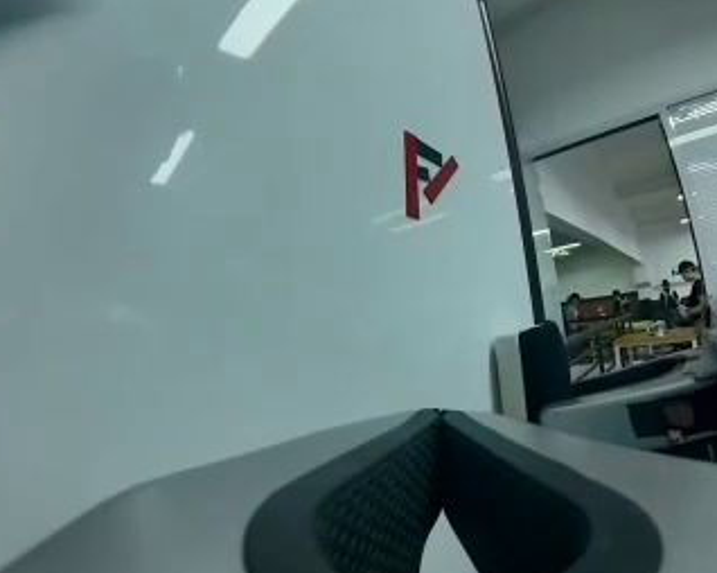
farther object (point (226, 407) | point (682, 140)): point (682, 140)
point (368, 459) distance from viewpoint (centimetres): 8.2
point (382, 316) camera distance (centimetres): 16.5
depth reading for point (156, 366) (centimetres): 10.4
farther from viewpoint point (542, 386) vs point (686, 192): point (686, 192)
